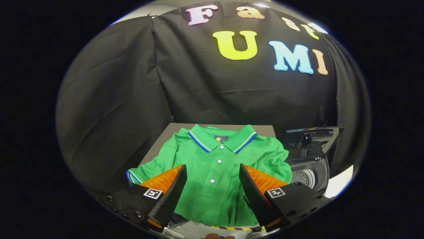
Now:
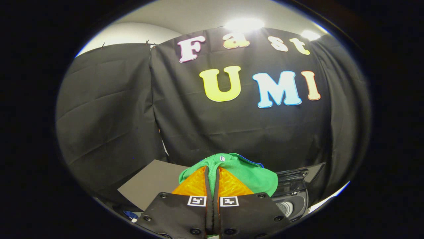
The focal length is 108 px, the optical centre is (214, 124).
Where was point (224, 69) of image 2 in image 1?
[240, 32]
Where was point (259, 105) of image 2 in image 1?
[276, 67]
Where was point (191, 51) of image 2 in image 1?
[202, 16]
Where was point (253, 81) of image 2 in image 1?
[270, 46]
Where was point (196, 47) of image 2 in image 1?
[207, 13]
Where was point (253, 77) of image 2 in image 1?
[270, 42]
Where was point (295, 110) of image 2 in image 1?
[307, 78]
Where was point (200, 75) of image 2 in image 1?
[213, 35]
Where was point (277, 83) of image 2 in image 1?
[292, 51]
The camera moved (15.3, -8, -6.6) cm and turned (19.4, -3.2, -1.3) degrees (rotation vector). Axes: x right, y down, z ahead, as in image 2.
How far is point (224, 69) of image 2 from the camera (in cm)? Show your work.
In image 1: (240, 32)
Lens distortion: too large to triangulate
Depth by eye ≈ 75.0 cm
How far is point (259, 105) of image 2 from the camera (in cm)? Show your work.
In image 1: (276, 67)
Lens distortion: too large to triangulate
Depth by eye ≈ 75.6 cm
